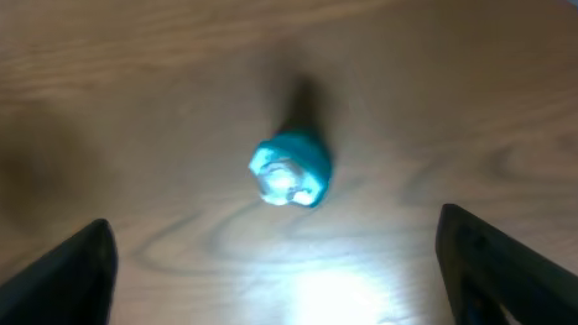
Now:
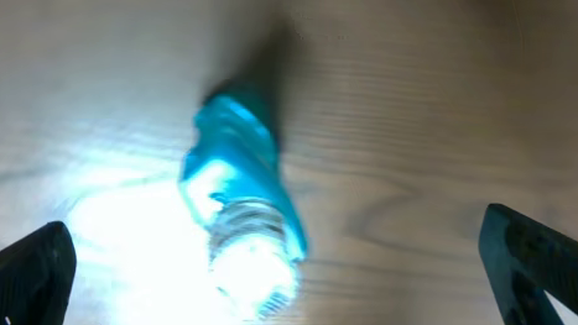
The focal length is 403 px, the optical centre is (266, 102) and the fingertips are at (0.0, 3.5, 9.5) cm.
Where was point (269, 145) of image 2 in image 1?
[317, 159]
